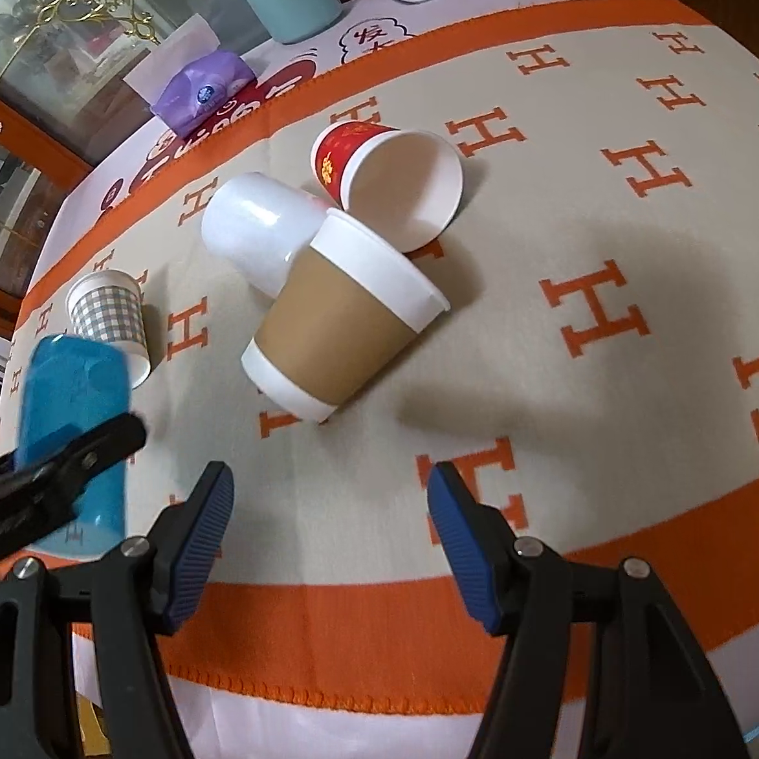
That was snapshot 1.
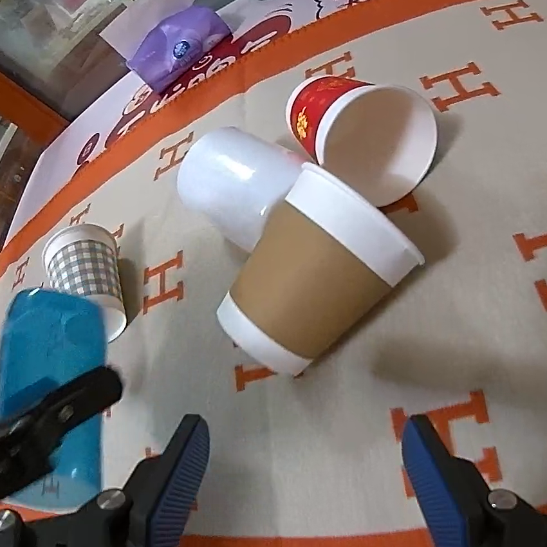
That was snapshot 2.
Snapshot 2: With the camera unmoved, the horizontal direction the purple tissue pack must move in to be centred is right.
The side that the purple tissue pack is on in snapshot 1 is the left.
